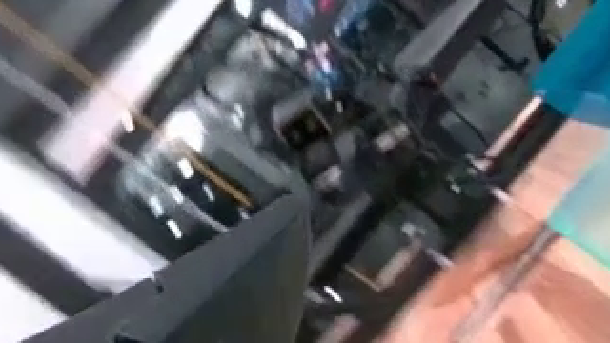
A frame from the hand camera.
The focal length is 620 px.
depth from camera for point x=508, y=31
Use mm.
3359mm
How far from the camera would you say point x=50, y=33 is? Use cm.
361.4cm
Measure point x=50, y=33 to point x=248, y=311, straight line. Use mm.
3854mm
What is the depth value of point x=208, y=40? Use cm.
361.8cm
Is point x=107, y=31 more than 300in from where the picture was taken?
no
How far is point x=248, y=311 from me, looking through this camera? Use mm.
83mm
